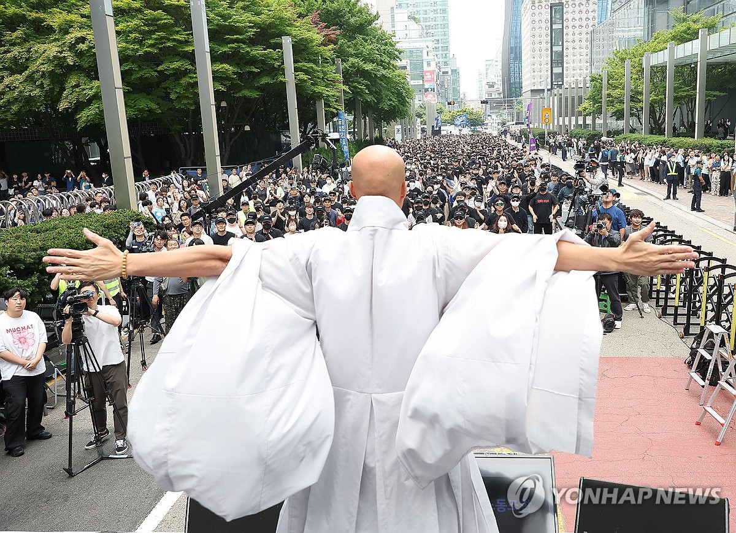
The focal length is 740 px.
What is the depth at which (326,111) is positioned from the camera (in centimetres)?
4644

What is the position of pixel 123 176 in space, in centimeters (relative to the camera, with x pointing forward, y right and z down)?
(1781, -589, -216)

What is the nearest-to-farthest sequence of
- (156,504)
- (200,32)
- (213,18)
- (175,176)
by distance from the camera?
(156,504) < (200,32) < (175,176) < (213,18)

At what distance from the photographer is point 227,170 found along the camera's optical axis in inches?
1533

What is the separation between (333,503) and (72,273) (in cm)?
121

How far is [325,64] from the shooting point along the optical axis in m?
41.9

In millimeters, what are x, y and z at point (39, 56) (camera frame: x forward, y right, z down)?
(31062, -13794, -8835)

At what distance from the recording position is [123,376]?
25.5 feet

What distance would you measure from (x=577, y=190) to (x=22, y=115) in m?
26.2

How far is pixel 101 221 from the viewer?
15.5m

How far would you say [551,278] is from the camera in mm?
2387

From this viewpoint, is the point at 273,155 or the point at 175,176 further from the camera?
the point at 273,155

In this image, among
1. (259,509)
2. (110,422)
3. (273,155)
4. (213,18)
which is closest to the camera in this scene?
(259,509)

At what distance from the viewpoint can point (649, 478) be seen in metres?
6.16

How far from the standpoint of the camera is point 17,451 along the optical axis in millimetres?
7711

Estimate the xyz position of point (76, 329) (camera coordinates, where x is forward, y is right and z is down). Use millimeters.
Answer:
(6973, -2749, 590)

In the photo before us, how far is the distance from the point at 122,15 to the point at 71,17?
7.34 feet

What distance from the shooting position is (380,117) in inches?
2667

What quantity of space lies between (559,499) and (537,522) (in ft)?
6.60

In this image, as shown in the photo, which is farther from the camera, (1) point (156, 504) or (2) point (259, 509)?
(1) point (156, 504)

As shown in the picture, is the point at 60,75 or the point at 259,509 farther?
the point at 60,75

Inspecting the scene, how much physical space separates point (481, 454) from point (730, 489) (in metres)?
2.84

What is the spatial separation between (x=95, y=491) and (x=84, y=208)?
1219 centimetres
